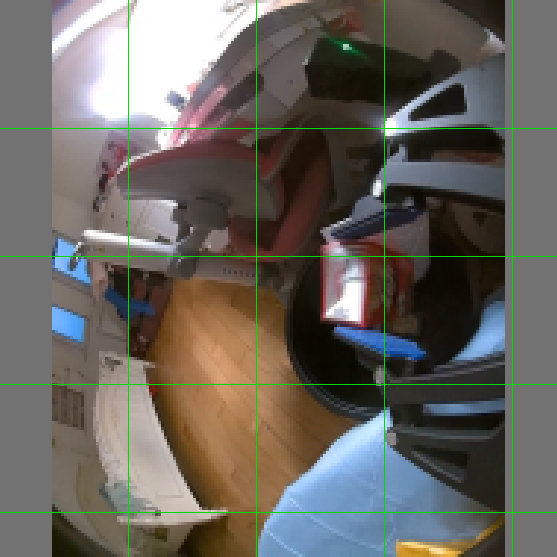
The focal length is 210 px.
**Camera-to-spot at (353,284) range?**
About 0.106 meters.

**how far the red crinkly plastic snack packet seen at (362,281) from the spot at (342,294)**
About 0.015 meters.

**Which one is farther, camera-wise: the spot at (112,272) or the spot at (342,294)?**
The spot at (112,272).

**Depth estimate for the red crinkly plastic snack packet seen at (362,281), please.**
About 0.102 meters.

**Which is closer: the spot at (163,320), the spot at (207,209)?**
The spot at (207,209).

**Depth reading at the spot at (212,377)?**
About 1.195 meters.

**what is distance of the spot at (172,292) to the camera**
About 2.217 meters.

